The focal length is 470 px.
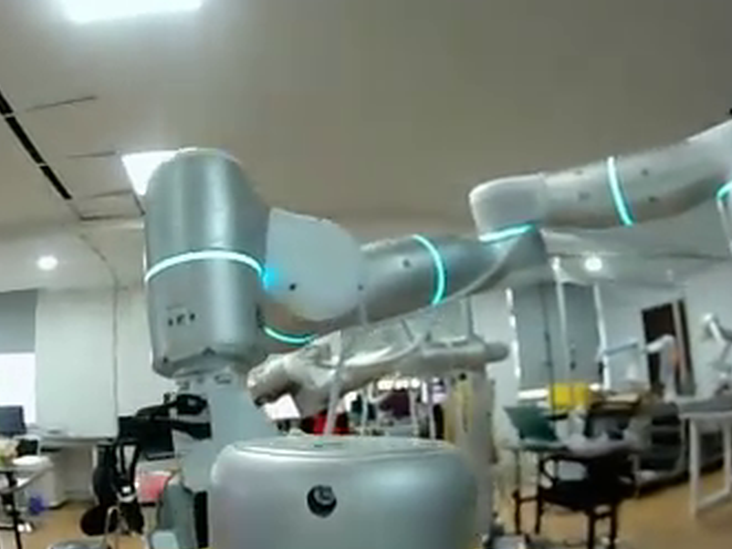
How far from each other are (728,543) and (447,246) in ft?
8.944

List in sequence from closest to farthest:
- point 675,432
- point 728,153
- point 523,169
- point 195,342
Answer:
point 195,342, point 728,153, point 523,169, point 675,432

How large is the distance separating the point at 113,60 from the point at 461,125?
204.0 centimetres

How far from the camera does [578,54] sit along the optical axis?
2.121 m

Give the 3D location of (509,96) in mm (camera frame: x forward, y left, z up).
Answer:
(2540, -835, 1073)

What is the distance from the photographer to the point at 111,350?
4.125 metres

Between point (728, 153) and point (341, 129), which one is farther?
point (341, 129)

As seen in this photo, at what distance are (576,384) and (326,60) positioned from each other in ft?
12.359

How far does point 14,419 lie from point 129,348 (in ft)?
4.936

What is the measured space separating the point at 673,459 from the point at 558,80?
3.489m

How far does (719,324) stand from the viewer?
9.437ft

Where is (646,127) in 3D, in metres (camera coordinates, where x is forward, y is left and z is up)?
(2.723, -1.919, 1.099)

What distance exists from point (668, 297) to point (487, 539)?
439.8 cm

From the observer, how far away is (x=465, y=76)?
7.815 ft

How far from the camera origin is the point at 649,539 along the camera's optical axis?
2154 mm

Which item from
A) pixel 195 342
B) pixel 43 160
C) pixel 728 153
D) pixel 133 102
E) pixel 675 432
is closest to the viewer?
pixel 195 342

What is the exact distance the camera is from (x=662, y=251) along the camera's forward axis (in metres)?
4.674

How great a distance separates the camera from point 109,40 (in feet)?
5.741

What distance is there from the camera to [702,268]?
439.4 centimetres

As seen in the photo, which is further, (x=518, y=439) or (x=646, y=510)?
(x=646, y=510)

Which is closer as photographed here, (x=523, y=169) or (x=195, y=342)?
(x=195, y=342)

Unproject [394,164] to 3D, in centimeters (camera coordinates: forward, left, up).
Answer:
(330.8, -20.6, 79.2)

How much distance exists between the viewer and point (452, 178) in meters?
3.533
